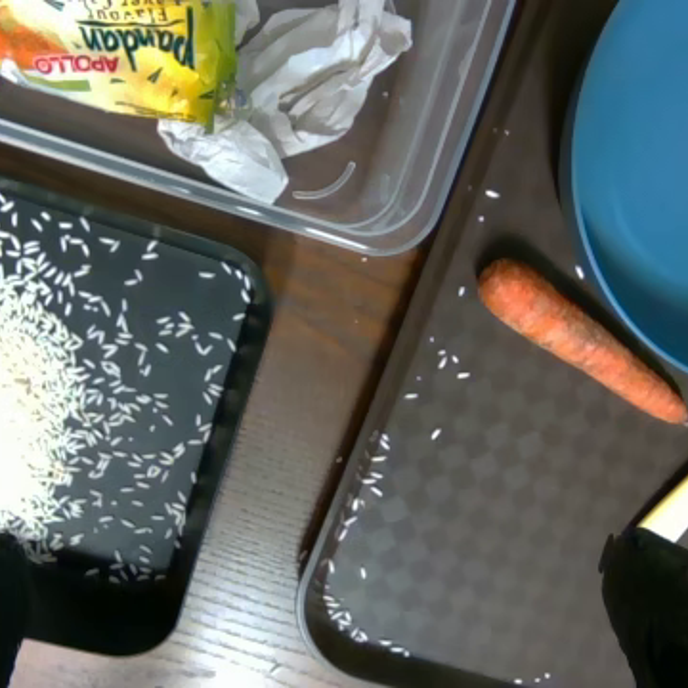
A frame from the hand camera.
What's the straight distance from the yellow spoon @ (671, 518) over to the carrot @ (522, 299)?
around 15 cm

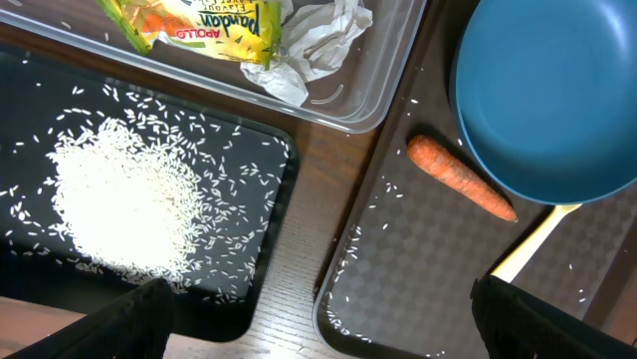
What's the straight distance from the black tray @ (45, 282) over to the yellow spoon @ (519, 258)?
around 43 cm

